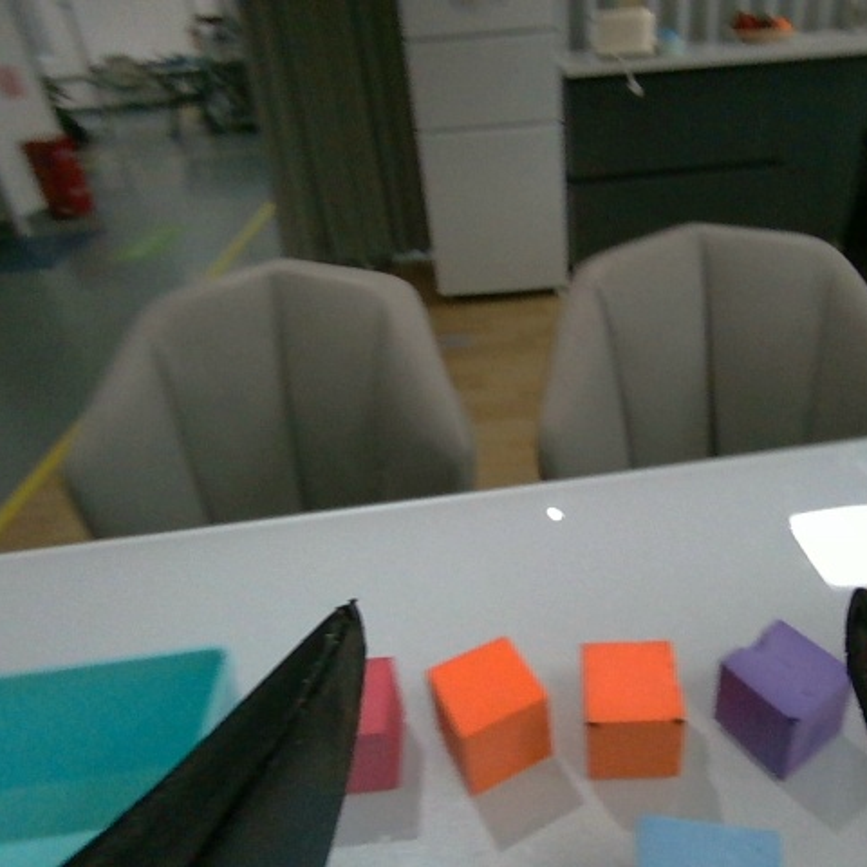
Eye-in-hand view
The block at pixel (492, 705) lies roughly 36 cm from the fingertips.
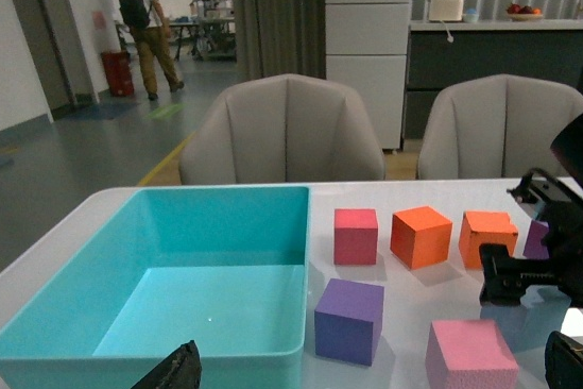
The block at pixel (473, 369) lies roughly 28 cm from the fingertips.
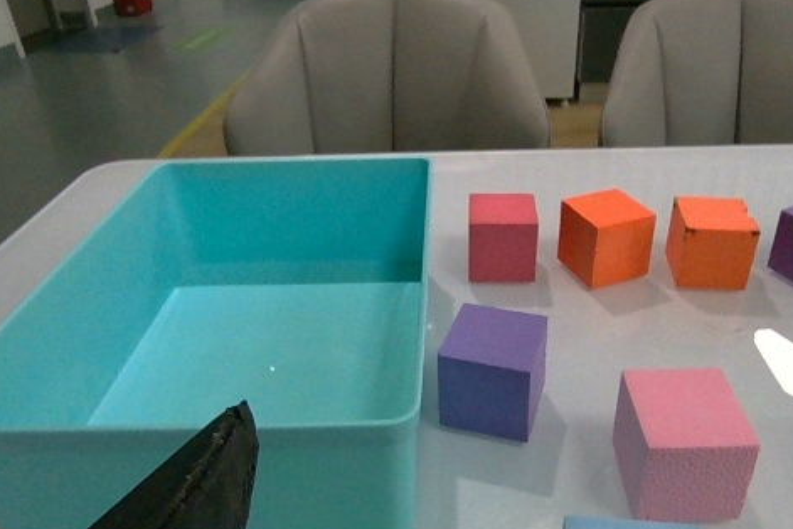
The block at pixel (684, 442) lies roughly 28 cm from the fingertips.
